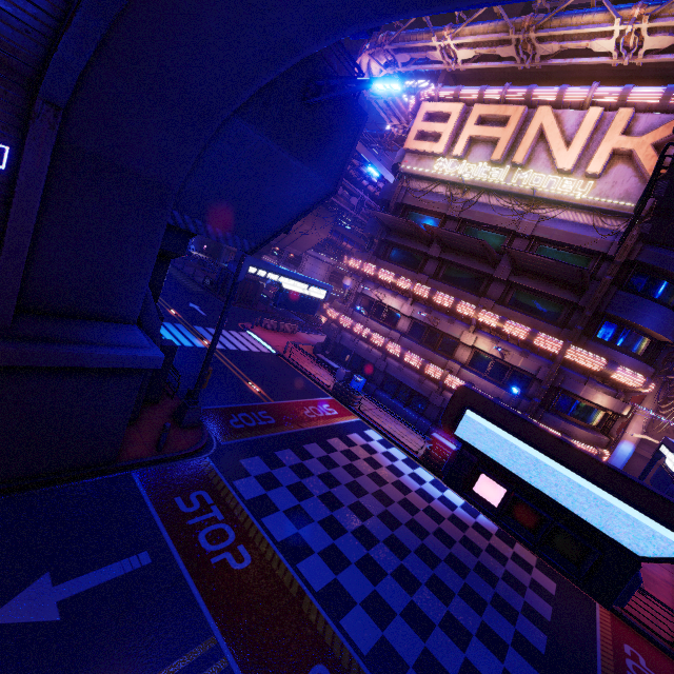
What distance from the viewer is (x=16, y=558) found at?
7.29 metres

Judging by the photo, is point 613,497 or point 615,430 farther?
point 615,430

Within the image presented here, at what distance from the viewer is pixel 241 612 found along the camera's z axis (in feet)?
26.7

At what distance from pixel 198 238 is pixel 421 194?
50090mm

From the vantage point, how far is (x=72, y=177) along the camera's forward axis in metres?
7.23

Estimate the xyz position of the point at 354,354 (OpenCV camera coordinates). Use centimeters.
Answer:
(148, 148, 2867)

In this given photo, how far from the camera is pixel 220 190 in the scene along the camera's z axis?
10938 mm

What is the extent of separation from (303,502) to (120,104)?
12.7m

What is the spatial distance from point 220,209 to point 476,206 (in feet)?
60.1

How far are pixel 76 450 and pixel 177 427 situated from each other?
4.07m

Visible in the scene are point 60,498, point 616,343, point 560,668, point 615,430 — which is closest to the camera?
point 60,498

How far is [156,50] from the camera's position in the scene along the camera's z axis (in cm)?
612

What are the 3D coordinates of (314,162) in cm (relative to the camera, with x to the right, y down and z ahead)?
(-74, -569, 1099)

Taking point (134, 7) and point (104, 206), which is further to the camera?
point (104, 206)

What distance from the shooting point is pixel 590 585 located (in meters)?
4.53

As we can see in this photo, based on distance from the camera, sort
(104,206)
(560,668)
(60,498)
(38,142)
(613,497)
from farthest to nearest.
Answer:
(560,668) → (60,498) → (104,206) → (38,142) → (613,497)

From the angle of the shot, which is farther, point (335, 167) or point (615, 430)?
point (615, 430)

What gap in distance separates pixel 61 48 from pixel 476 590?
704 inches

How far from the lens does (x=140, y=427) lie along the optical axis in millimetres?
12477

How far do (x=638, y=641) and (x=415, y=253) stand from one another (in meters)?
23.2

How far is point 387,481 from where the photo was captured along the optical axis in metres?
16.3

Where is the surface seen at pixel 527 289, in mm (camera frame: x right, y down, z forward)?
(11951, -3013, 21188)

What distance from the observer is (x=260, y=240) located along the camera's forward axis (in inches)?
551
